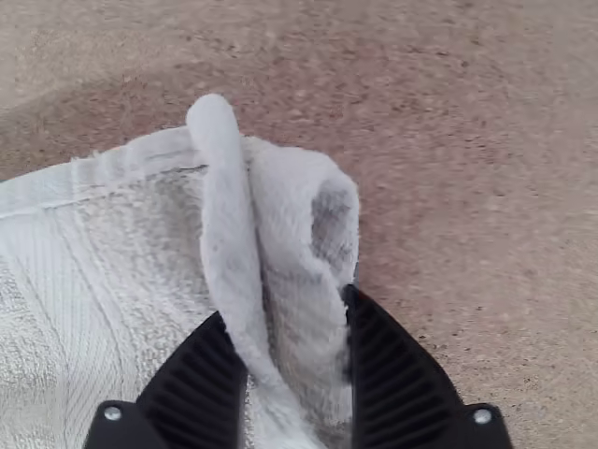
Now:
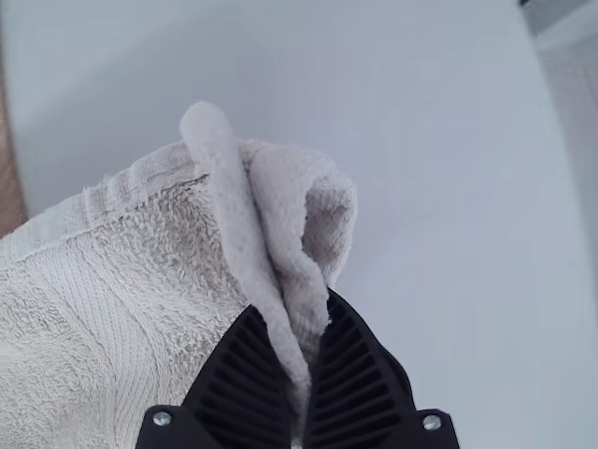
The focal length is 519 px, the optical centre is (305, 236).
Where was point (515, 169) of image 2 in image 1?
out of view
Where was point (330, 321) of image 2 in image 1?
moved
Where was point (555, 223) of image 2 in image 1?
out of view
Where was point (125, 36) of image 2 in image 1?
out of view
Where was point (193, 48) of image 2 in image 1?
out of view
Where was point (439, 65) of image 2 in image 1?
out of view
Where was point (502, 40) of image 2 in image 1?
out of view
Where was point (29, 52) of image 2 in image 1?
out of view
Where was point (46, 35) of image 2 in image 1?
out of view
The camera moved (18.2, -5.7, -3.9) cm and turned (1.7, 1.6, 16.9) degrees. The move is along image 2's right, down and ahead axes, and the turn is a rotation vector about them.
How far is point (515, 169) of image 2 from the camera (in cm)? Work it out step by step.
Match in image 1: out of view, so can't triangulate
Depth: about 15.6 cm
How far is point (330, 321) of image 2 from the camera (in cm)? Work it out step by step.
Match in image 1: it moved, so can't triangulate
Depth: about 12.5 cm
